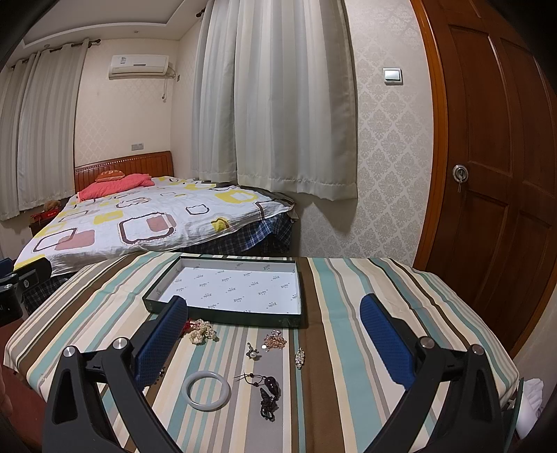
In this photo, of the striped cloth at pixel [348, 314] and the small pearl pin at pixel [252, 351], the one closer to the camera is the small pearl pin.
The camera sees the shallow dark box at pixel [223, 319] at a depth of 0.374 m.
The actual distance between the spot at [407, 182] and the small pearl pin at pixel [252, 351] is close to 0.841 m.
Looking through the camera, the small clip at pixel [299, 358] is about 0.304 m away.
